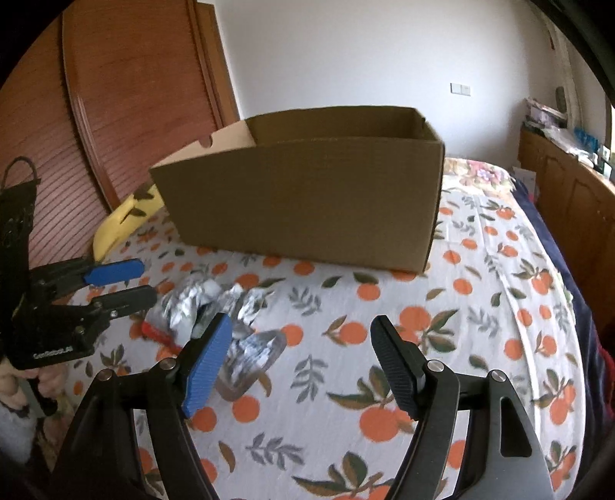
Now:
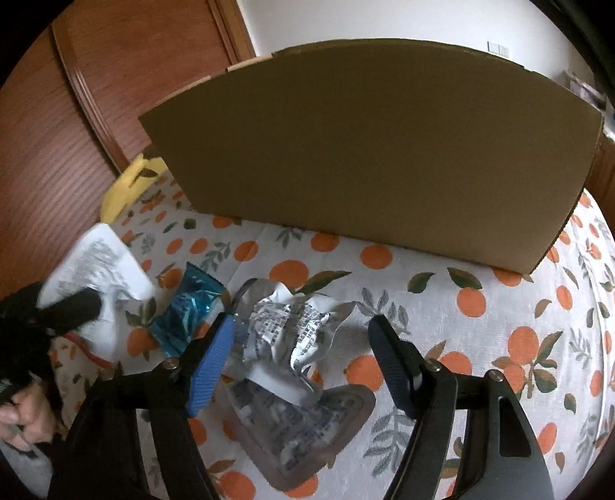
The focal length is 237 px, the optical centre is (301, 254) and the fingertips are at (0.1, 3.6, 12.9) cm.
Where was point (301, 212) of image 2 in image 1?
[258, 242]
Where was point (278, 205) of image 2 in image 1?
[241, 238]
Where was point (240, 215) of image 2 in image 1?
[216, 246]
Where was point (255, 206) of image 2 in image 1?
[227, 239]
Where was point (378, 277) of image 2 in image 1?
[303, 280]
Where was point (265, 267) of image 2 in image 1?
[231, 278]
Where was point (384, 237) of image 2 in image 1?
[311, 256]
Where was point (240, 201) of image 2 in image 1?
[217, 237]
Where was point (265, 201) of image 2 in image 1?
[233, 235]
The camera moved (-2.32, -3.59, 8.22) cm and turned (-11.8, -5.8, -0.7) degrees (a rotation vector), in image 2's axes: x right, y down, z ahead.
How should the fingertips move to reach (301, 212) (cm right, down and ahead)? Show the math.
Match in image 1: (258, 242)
Lens distortion: too large to triangulate
Depth by eye ≈ 16.3 cm
Right of the camera = (x - centre x) × depth / focal length = (301 - 301) × 16.3 / 237 = 0.0 cm
Down from the camera = (y - centre y) × depth / focal length = (212 - 254) × 16.3 / 237 = -2.9 cm
From the fingertips = (right, down, depth) - fingertips = (0.0, -2.9, 16.3) - (0.1, 3.6, 12.9) = (-0.1, -6.5, 3.4) cm
Between the fingers? no
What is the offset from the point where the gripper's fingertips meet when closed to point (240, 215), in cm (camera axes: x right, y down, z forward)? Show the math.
Match in image 1: (216, 246)
Lens distortion: small
Corrected for the turn = (216, 246) rotated by (11.8, 5.8, 0.7) degrees = (241, 196)
Shift in y = 196 - 215 = -19 px
Pixels from centre = 196 - 254 = -58 px
Depth = (focal length × move down - pixels from centre × move ahead) / shift = (237 × (-3.59) - (-58) × 8.22) / (-19) = (-850.83 - (-476.76)) / (-19) = -374.07 / (-19) = 19.7 cm
Right of the camera ≈ -5.3 cm
Down from the camera ≈ -3.4 cm
From the fingertips = (right, down, depth) - fingertips = (-5.3, -3.4, 19.7) - (0.1, 3.6, 12.9) = (-5.4, -7.0, 6.8) cm
Between the fingers? no
